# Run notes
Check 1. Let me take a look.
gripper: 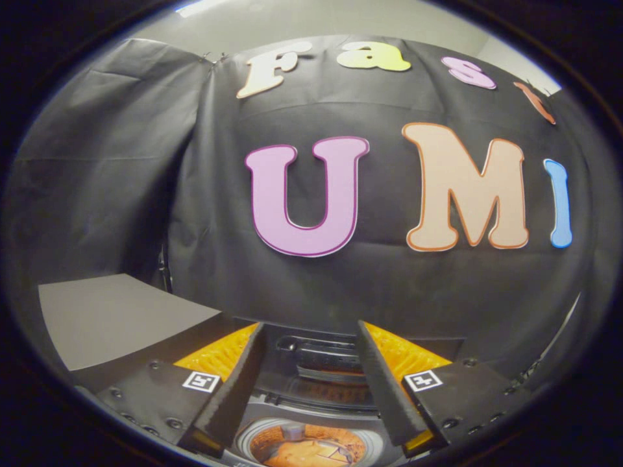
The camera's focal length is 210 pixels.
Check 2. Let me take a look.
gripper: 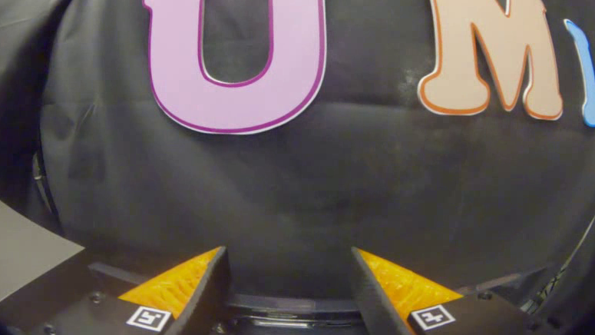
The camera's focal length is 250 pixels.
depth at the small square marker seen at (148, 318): 2.5 in.
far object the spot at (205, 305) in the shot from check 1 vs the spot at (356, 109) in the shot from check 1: The spot at (205, 305) in the shot from check 1.
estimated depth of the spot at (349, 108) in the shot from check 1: 17.0 in.
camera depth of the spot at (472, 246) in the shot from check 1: 14.1 in.
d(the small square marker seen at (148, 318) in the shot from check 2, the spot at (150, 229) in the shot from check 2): 16.3 in.
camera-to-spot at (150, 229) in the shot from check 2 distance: 15.9 in.
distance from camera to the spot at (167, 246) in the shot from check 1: 23.5 in.
